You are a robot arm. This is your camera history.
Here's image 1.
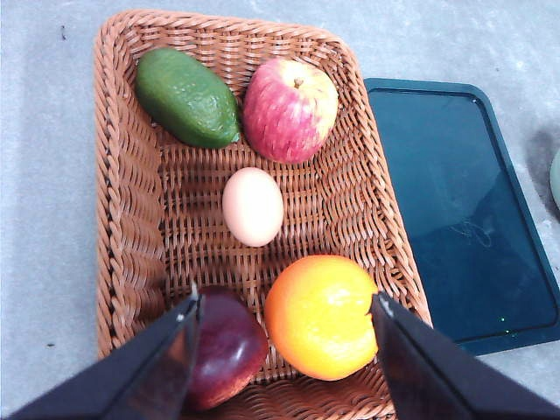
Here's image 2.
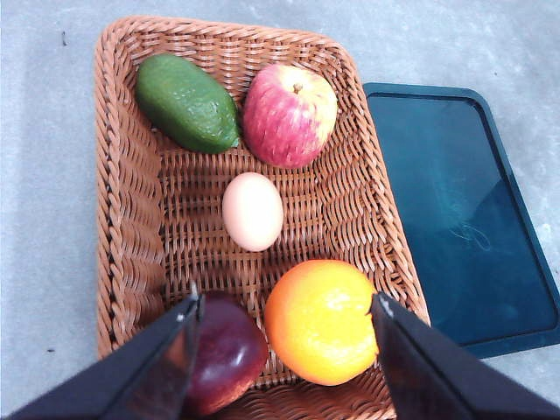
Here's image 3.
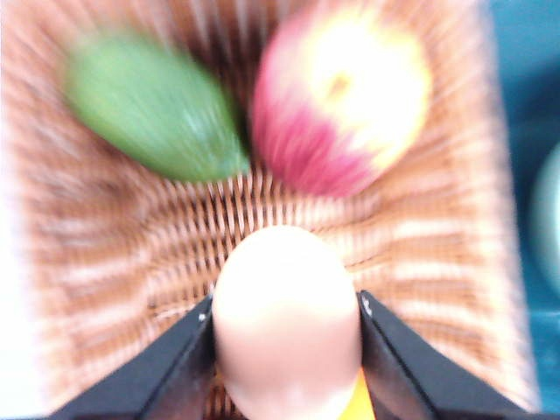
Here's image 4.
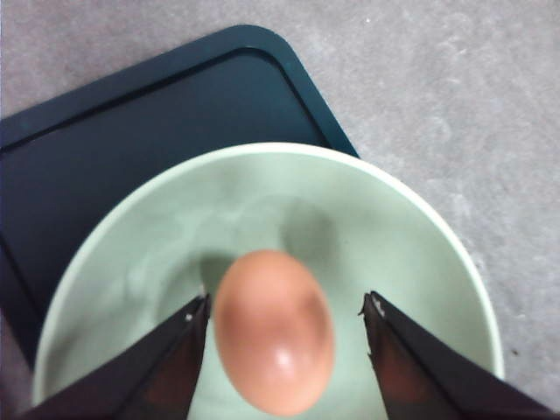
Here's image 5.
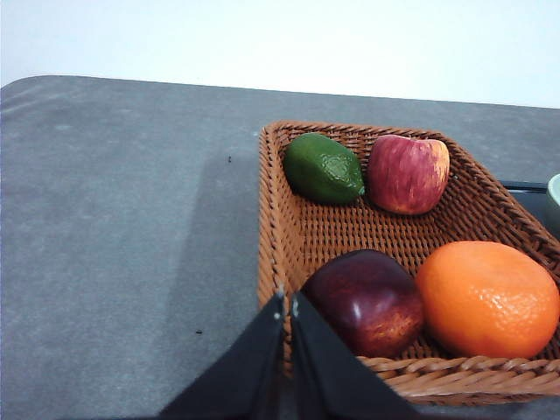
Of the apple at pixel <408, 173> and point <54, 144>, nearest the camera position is the apple at pixel <408, 173>.
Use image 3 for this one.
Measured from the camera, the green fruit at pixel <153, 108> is 166 millimeters away.
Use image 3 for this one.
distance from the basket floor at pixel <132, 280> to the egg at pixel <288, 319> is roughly 135 millimeters
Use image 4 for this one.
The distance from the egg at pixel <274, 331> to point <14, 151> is 142 millimeters.
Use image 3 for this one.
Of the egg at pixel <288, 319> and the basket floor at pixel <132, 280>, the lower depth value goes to the egg.
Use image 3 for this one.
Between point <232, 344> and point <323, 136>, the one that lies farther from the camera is point <323, 136>.
